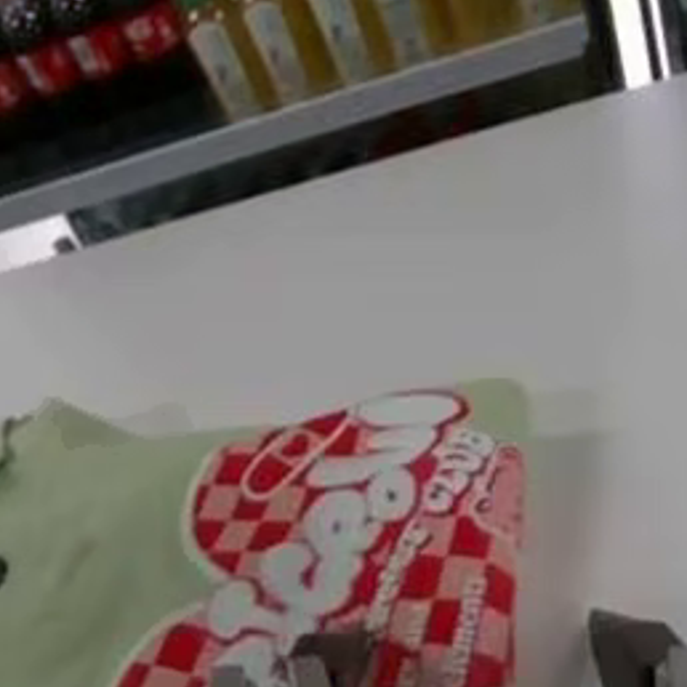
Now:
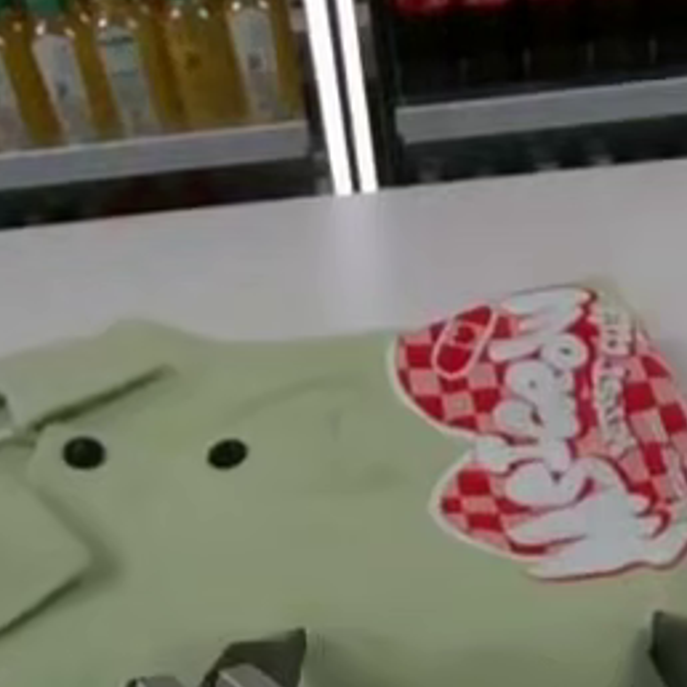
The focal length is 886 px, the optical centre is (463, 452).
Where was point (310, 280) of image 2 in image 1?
[686, 172]
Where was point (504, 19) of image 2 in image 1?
out of view
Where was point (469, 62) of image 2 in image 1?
out of view
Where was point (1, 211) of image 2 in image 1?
[283, 168]
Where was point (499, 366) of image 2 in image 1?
moved
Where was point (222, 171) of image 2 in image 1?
[488, 90]
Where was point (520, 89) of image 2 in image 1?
out of view
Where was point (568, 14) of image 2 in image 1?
out of view
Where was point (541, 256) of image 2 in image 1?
out of view
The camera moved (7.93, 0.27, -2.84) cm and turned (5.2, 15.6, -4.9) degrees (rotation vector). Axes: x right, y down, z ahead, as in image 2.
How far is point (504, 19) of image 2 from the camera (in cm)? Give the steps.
Match in image 1: out of view, so can't triangulate
Depth by eye ≈ 96.6 cm
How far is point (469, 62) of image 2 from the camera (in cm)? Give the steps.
Match in image 1: out of view, so can't triangulate
Depth by eye ≈ 99.2 cm
